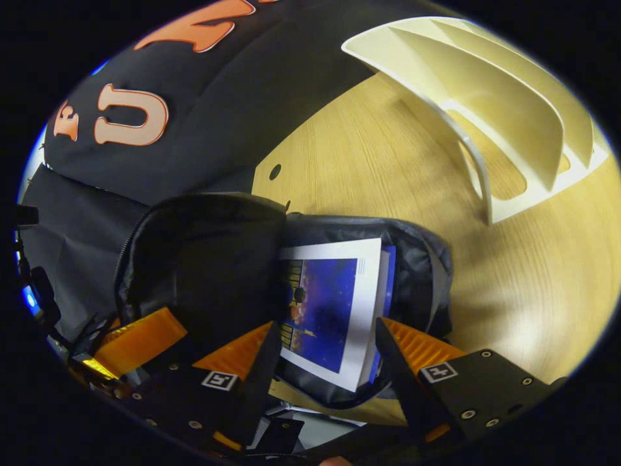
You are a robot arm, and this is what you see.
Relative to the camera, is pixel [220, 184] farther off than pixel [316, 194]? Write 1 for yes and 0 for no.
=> 1
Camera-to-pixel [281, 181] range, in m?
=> roughly 0.520 m
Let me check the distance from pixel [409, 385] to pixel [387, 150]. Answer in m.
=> roughly 0.332 m
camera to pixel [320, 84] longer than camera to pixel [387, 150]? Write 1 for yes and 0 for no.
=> 1
